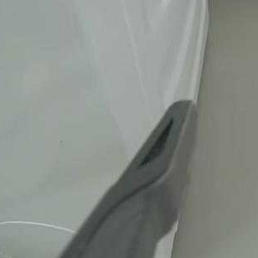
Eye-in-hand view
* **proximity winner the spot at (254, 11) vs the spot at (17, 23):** the spot at (17, 23)
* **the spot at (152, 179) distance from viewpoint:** 0.089 meters
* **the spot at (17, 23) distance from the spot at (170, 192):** 0.170 meters
